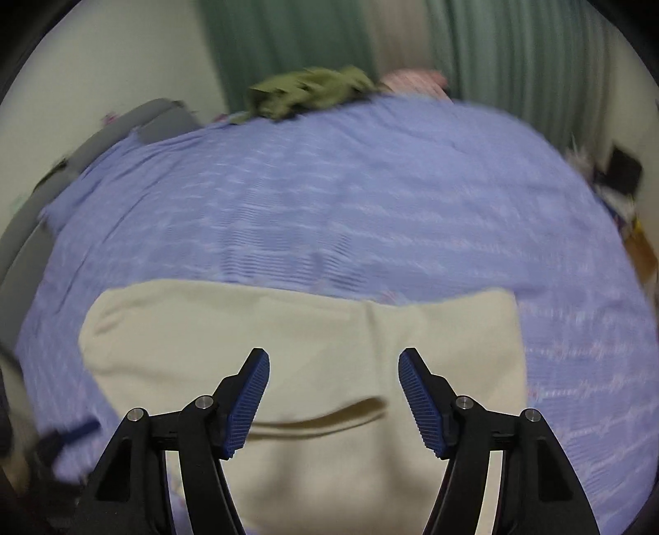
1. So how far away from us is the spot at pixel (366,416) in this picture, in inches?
About 7.8 in.
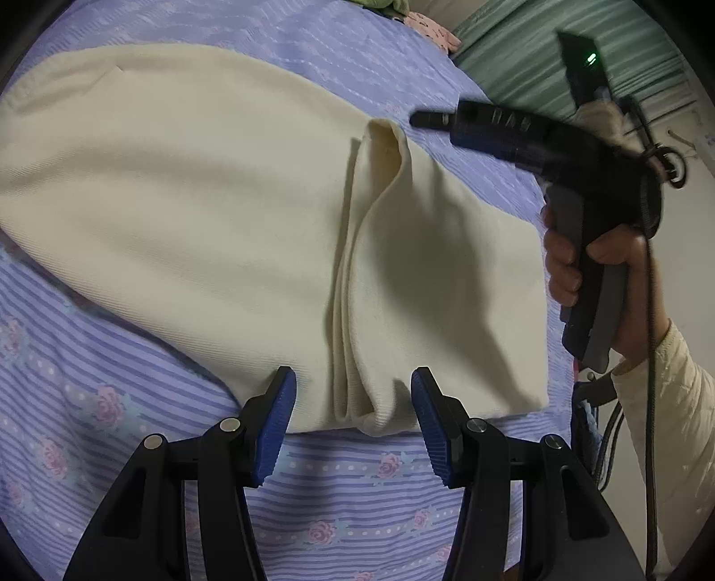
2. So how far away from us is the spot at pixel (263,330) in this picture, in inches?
About 5.0 in.
